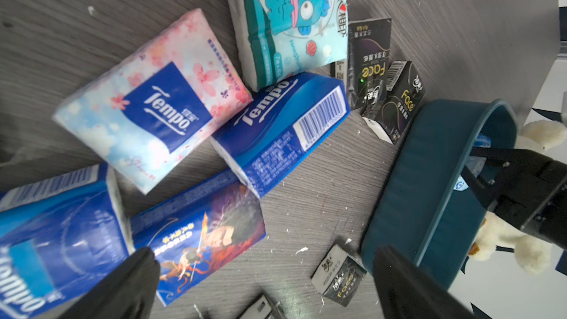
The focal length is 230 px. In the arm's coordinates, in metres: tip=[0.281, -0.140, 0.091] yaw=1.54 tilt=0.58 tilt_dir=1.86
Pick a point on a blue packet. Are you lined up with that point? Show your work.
Blue packet: at (17, 250)
Where the gripper would land: (211, 193)
Gap right in the picture ≈ -0.083 m
Gap up in the picture ≈ 0.006 m, ignoring height (the point only appears below the landing spot because of the viewpoint)
Picture right, in the arm's axes = (cos(yaw), sin(yaw)) = (cos(1.54), sin(1.54)) = (0.031, 1.000)
Picture up, in the arm's axes = (-sin(yaw), cos(yaw)) = (-1.000, 0.031)
Move = gap right * picture right + gap up * picture up = -0.083 * (0.031, 1.000) + 0.006 * (-1.000, 0.031) = (-0.009, -0.083) m
Goal = tip + move = (0.281, -0.140) + (-0.009, -0.083) = (0.272, -0.223) m
Length of the move = sqrt((-0.009)^2 + (-0.083)^2) = 0.083 m
Lined up (within 0.02 m)? 0.083 >= 0.02, so no
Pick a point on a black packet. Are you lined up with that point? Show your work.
Black packet: at (388, 121)
Where the gripper would land: (211, 193)
Gap right in the picture ≈ 0.169 m
Gap up in the picture ≈ 0.019 m
Picture right, in the arm's axes = (cos(yaw), sin(yaw)) = (cos(1.54), sin(1.54)) = (0.031, 1.000)
Picture up, in the arm's axes = (-sin(yaw), cos(yaw)) = (-1.000, 0.031)
Move = gap right * picture right + gap up * picture up = 0.169 * (0.031, 1.000) + 0.019 * (-1.000, 0.031) = (-0.014, 0.170) m
Goal = tip + move = (0.281, -0.140) + (-0.014, 0.170) = (0.267, 0.030) m
Length of the move = sqrt((-0.014)^2 + 0.170^2) = 0.171 m
Lined up (within 0.02 m)? 0.171 >= 0.02, so no
